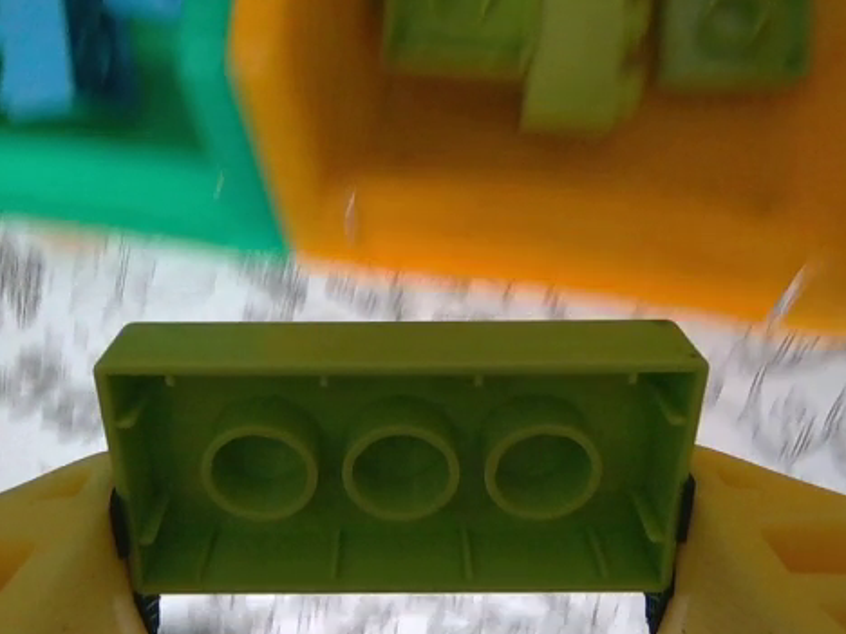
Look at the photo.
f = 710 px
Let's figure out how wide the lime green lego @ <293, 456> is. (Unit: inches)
1.3 in

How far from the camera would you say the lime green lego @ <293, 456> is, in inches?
3.3 in

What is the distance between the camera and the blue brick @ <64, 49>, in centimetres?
17.8 cm

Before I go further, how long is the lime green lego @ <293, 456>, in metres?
0.064 m

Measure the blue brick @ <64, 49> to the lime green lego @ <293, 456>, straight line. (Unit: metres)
0.138 m

